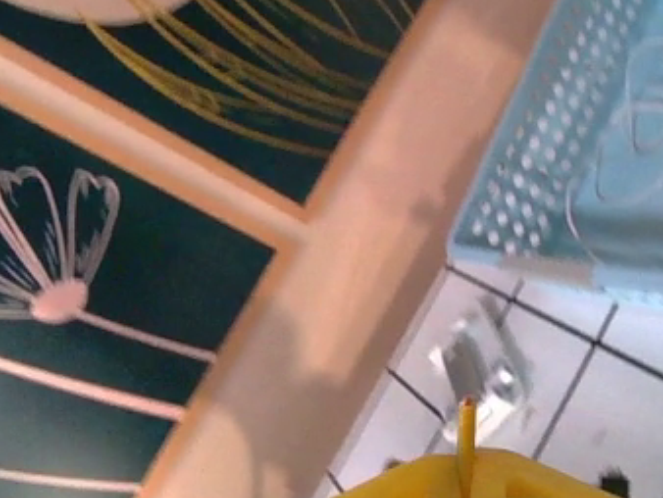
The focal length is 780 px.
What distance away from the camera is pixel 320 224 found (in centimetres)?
70.0

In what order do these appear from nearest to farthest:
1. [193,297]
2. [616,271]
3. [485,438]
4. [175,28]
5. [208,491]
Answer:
[616,271], [485,438], [175,28], [193,297], [208,491]

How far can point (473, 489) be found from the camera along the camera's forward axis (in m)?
0.079

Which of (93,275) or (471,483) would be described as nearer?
(471,483)

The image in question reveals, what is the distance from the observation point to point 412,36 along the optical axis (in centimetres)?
68.8

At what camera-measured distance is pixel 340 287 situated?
0.720m

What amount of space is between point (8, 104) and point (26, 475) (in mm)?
295

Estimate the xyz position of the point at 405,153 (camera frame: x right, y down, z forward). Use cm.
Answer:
(6.8, -8.8, 71.0)

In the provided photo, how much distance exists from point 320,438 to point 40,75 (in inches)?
15.58

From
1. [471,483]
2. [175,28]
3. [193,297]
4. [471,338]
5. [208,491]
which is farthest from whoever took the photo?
[208,491]

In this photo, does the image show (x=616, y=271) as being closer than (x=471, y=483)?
No

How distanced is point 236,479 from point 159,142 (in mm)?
310

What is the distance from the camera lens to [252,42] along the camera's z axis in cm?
64.6

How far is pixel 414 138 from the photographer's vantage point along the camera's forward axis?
710 millimetres

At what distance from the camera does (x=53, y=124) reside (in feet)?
2.019

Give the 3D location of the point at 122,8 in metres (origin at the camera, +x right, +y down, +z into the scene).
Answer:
(-0.158, -0.184, 0.611)

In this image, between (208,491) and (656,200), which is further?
(208,491)

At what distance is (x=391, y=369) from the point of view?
2.163 feet

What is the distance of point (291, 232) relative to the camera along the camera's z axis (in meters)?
0.693

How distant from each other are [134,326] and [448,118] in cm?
32.9

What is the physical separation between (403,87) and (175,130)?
0.662ft

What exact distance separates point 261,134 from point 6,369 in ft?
0.886

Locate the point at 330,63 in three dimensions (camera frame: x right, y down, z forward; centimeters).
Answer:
(0.0, -16.0, 67.0)
